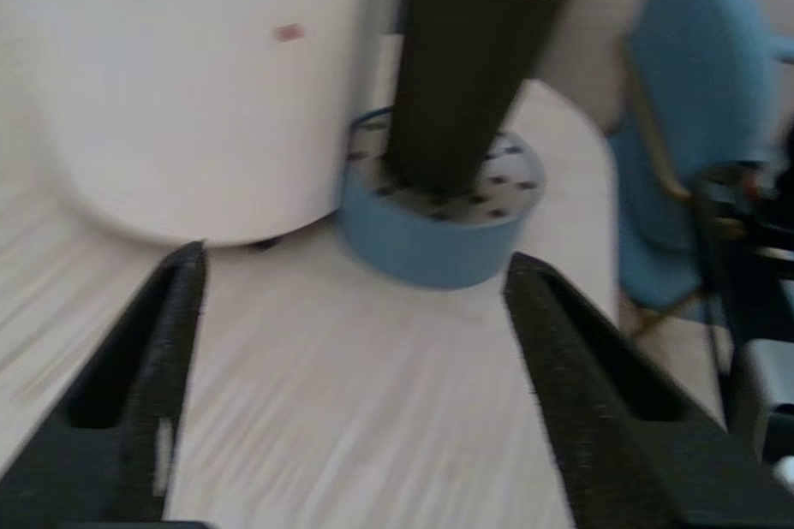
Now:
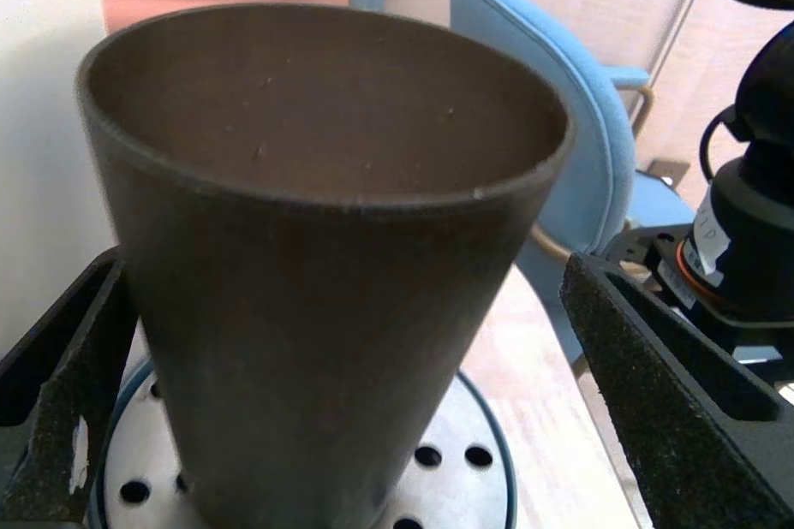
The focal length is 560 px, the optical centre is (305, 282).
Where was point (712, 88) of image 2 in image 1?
out of view
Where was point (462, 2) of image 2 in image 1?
out of view
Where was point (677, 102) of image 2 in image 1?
out of view
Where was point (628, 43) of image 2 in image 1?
out of view
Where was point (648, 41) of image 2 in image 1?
out of view
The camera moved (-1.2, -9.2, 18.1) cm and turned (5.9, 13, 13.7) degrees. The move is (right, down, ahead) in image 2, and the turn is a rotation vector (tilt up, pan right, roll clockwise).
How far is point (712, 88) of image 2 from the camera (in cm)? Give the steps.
In image 1: out of view, so can't triangulate
Estimated depth: about 125.0 cm
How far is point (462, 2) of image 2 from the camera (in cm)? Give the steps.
In image 1: out of view, so can't triangulate
Estimated depth: about 78.3 cm
